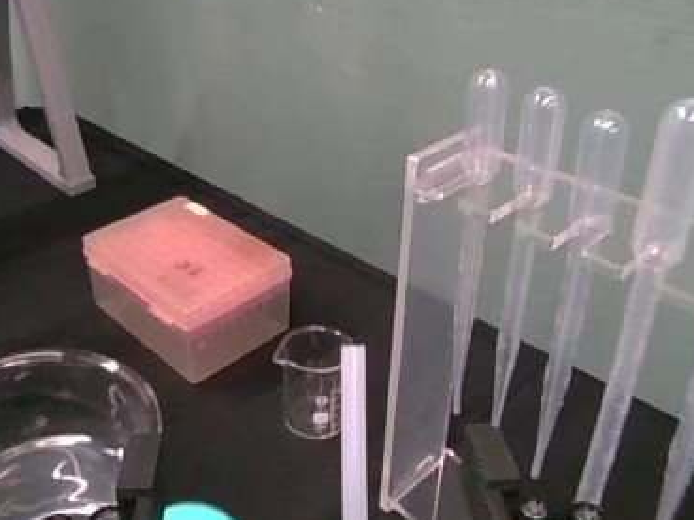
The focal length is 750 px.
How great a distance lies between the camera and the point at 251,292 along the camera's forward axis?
442 mm

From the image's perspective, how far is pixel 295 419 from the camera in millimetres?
409

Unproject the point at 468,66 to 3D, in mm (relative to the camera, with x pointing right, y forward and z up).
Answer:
(119, 738, 192)

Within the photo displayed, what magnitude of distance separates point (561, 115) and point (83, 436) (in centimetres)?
21.6

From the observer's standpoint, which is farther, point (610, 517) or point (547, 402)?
point (610, 517)

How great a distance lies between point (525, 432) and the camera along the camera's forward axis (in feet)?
1.39

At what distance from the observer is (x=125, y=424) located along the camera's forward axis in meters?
0.28

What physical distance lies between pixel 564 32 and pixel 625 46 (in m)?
0.05

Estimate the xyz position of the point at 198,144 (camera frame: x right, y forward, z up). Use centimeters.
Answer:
(-23.0, 112.6, 18.0)

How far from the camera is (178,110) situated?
1128 mm

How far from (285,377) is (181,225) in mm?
146

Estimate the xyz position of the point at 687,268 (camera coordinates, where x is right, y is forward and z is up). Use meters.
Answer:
(0.100, 0.230, -0.002)

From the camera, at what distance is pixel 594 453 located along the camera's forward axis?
28.0cm

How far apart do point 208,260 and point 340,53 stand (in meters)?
0.47

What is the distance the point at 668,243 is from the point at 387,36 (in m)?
0.61

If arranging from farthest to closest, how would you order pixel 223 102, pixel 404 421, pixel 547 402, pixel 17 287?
pixel 223 102 > pixel 17 287 > pixel 404 421 > pixel 547 402

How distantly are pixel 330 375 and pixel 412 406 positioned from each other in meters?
0.06

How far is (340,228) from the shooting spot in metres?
0.98

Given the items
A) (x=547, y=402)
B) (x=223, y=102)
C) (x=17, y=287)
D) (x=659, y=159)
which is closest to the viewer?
(x=659, y=159)

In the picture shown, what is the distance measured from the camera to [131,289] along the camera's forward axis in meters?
0.44

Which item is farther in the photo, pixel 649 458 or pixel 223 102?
pixel 223 102

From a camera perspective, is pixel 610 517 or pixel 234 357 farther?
pixel 234 357

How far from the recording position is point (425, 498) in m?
0.38
